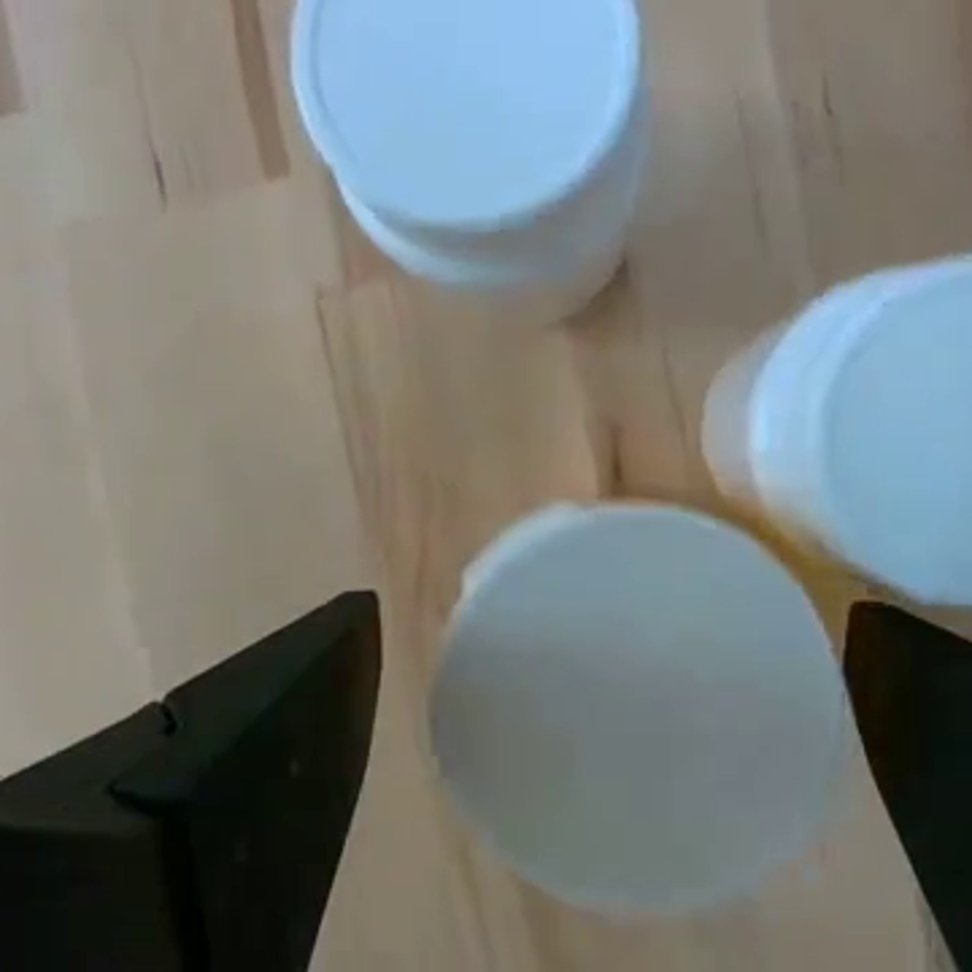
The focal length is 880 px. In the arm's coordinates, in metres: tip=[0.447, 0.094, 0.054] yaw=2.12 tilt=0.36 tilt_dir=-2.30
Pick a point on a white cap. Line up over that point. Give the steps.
White cap: pixel (641, 727)
Going straight down, the gripper lands at: (630, 646)
Gap right in the image ≈ 0.001 m
Gap up in the image ≈ -0.005 m
Image right, in the arm's axes = (cos(yaw), sin(yaw)) = (cos(2.12), sin(2.12)) = (-0.522, 0.853)
Image up, in the arm's axes = (-sin(yaw), cos(yaw)) = (-0.853, -0.522)
Move = gap right · image right + gap up · image up = 0.001 · (-0.522, 0.853) + (-0.005) · (-0.853, -0.522) = (0.004, 0.003) m
Target = tip + move = (0.447, 0.094) + (0.004, 0.003) = (0.451, 0.097) m
Distance to move = √(0.004² + 0.003²) = 0.005 m
Lined up already (within 0.02 m)? 0.005 < 0.02, so yes
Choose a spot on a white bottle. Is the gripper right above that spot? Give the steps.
White bottle: pixel (935, 419)
Going straight down, the gripper lands at: (630, 646)
Gap right in the image ≈ 0.030 m
Gap up in the image ≈ 0.026 m
Image right, in the arm's axes = (cos(yaw), sin(yaw)) = (cos(2.12), sin(2.12)) = (-0.522, 0.853)
Image up, in the arm's axes = (-sin(yaw), cos(yaw)) = (-0.853, -0.522)
Move = gap right · image right + gap up · image up = 0.030 · (-0.522, 0.853) + 0.026 · (-0.853, -0.522) = (-0.038, 0.012) m
Target = tip + move = (0.447, 0.094) + (-0.038, 0.012) = (0.409, 0.106) m
Distance to move = √((-0.038)² + 0.012²) = 0.040 m
Lined up (within 0.02 m)? 0.040 ≥ 0.02, so no
